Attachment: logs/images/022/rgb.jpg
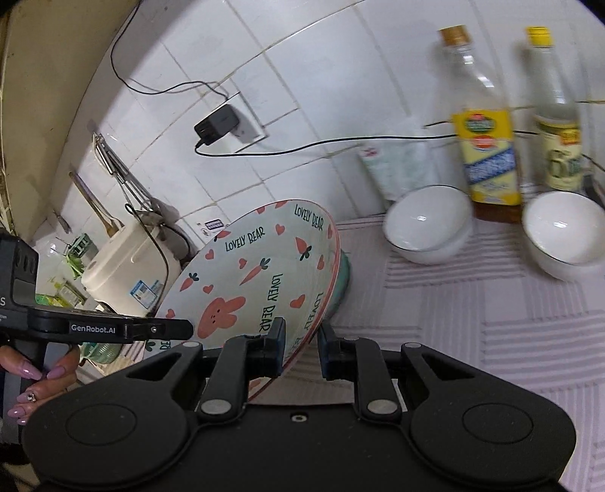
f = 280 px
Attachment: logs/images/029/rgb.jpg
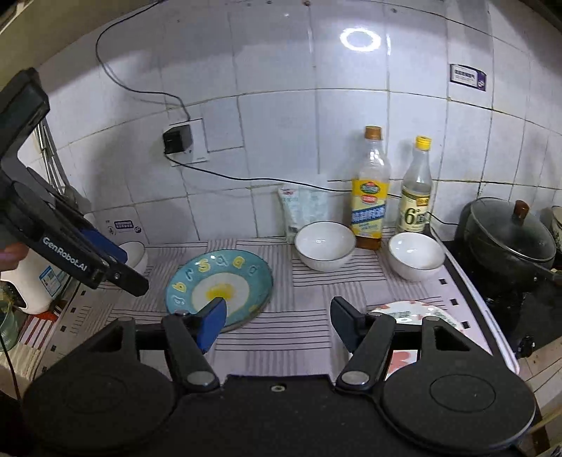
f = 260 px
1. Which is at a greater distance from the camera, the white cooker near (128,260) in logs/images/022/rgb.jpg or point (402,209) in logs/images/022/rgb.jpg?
white cooker near (128,260) in logs/images/022/rgb.jpg
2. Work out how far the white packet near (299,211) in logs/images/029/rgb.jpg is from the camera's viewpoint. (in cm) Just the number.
53.0
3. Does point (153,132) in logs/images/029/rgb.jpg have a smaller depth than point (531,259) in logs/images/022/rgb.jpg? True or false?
false
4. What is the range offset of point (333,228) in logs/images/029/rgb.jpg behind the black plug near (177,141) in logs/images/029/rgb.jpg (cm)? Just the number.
11.3
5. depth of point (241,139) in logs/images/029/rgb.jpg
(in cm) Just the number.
48.6
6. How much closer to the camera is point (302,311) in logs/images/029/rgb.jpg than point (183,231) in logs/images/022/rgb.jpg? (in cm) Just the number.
29.0
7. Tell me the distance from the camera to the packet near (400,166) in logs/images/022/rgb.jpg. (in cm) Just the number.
35.2
